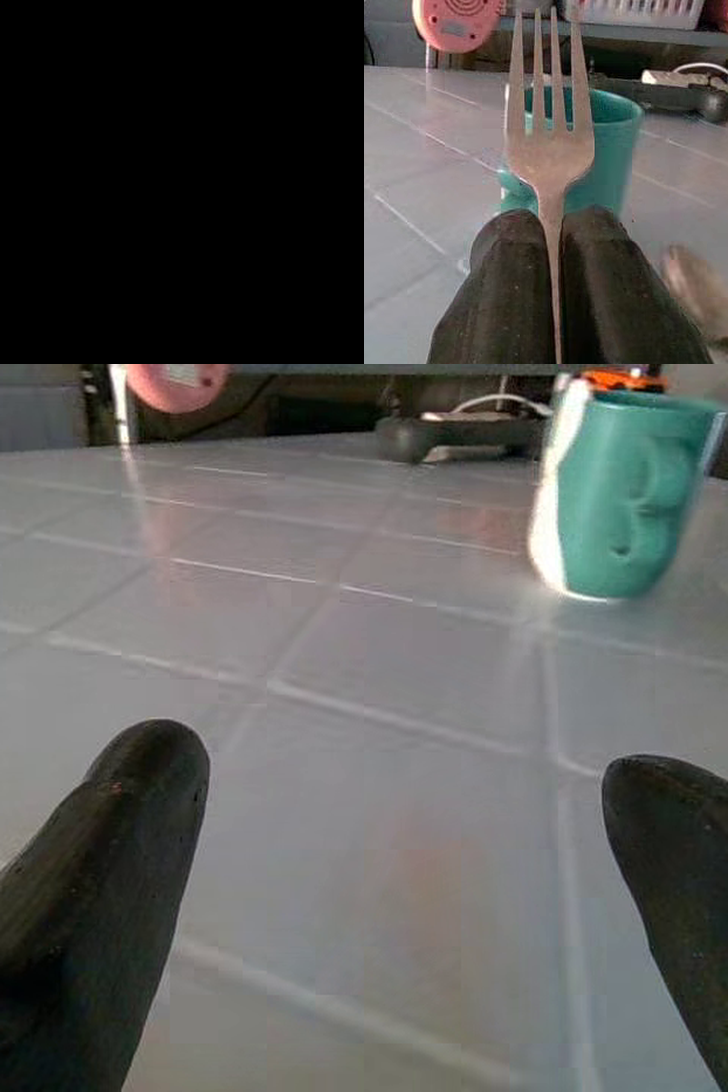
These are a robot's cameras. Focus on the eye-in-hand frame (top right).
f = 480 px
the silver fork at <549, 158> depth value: 12.0 cm
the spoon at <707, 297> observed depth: 25.4 cm
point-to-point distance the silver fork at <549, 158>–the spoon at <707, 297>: 17.2 cm
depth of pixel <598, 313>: 6.5 cm
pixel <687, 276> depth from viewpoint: 26.0 cm
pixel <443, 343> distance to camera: 6.3 cm
